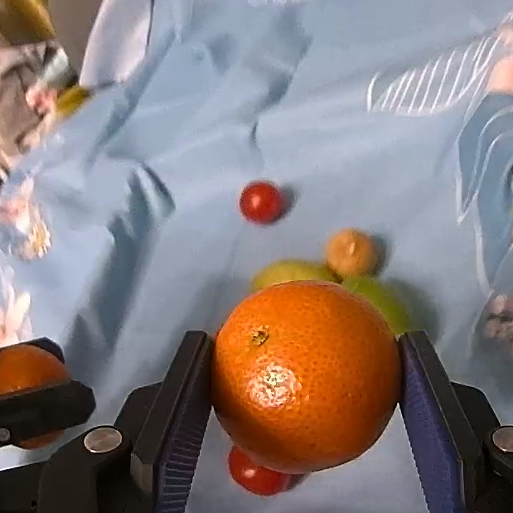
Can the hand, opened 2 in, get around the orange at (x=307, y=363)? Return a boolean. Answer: True
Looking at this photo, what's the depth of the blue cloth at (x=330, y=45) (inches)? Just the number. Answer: 16.6
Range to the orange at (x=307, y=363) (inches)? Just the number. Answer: 3.8
